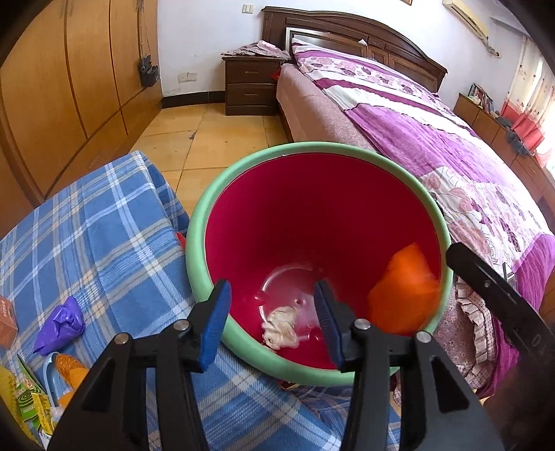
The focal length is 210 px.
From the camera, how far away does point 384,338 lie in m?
0.07

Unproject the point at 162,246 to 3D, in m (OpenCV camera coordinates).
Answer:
(-0.100, 0.015, 0.170)

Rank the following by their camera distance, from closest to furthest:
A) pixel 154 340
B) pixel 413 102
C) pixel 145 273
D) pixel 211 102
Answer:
pixel 154 340 < pixel 145 273 < pixel 413 102 < pixel 211 102

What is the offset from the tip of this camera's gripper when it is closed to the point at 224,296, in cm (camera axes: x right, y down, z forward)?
(-2.6, 0.0, -2.3)

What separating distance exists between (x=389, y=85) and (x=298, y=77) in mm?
757

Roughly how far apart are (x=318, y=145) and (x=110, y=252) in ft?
0.82

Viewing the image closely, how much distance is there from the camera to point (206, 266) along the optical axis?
13.4cm

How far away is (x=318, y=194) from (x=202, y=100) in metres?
1.96

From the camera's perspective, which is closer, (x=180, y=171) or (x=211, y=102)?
(x=180, y=171)

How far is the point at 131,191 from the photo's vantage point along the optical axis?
0.683 ft

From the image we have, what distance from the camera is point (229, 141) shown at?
129.9 centimetres

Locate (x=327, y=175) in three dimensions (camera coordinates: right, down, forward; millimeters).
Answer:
(66, -67, 253)

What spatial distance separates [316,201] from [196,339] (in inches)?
9.44

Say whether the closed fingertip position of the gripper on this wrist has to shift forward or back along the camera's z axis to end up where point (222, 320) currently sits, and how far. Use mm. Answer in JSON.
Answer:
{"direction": "back", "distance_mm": 33}

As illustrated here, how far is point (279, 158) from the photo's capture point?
8.97 inches

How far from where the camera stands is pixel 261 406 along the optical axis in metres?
0.10

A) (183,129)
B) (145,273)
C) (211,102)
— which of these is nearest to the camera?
(145,273)

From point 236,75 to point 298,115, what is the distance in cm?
77.5

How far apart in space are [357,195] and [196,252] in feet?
0.68

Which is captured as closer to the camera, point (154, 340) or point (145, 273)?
point (154, 340)

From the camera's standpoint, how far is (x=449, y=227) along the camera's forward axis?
307 millimetres

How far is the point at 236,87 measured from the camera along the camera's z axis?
1346 mm

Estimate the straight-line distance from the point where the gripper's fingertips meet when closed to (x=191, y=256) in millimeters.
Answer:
59

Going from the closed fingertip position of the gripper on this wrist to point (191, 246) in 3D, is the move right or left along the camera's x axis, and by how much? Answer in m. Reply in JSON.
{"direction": "left", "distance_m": 0.058}

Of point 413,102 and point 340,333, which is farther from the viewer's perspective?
point 413,102

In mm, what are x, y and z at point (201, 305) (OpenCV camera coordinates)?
(-34, 35, 90)

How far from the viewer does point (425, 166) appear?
39.4cm
